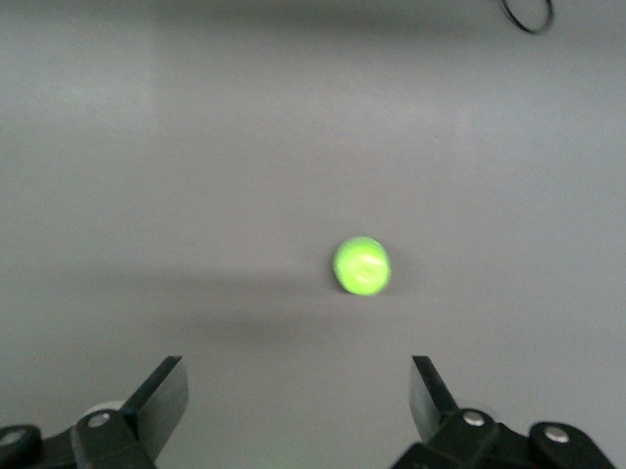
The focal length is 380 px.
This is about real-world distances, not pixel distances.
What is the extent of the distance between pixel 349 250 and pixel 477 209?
193 millimetres

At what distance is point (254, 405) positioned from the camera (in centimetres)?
58.4

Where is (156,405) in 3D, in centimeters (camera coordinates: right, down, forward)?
(-5.2, 5.6, 12.3)

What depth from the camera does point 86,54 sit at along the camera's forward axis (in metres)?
0.504

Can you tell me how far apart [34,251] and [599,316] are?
0.831 metres

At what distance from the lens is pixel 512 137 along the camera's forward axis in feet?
1.658

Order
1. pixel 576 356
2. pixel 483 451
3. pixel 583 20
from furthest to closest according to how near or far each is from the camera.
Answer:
pixel 576 356 → pixel 583 20 → pixel 483 451

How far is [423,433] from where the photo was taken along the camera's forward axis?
0.128 metres

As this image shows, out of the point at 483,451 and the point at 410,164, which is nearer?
the point at 483,451

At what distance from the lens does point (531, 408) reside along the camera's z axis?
57.1 cm

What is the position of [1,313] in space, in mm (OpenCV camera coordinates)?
(-478, 118, 571)

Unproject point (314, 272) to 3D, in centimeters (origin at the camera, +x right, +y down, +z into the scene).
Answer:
(-0.2, 5.2, 54.4)

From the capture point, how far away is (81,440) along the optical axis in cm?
9.9

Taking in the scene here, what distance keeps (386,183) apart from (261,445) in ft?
1.476

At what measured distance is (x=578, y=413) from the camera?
0.570 meters

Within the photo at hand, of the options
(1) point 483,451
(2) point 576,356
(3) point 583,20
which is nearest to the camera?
(1) point 483,451

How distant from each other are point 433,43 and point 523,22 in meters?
0.117

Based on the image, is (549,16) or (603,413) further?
(603,413)

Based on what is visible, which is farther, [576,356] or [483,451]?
[576,356]

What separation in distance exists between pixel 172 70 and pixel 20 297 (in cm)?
40.9

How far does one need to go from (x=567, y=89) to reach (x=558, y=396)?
1.454 feet

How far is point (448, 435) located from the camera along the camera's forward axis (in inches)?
3.85

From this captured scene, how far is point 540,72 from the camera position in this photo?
49.2 centimetres
